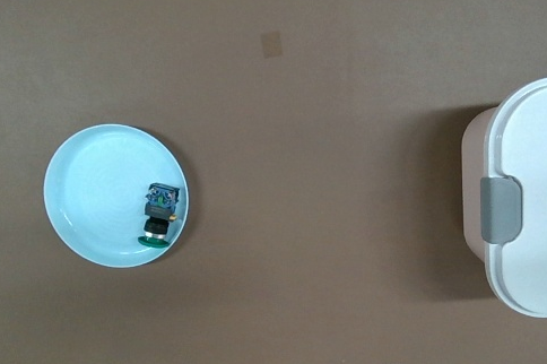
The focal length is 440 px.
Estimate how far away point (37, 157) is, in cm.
56.7
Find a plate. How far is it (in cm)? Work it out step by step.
Pixel: (102, 171)
Opposite edges: (44, 196), (187, 196)
Apparent size = 187 - 44 = 143 px
Actual size ≈ 18.4 cm
Depth = focal length · actual size / apparent size = 440 · 18.4 / 143 = 56.6 cm
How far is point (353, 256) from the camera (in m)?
0.586
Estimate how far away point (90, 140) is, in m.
0.559
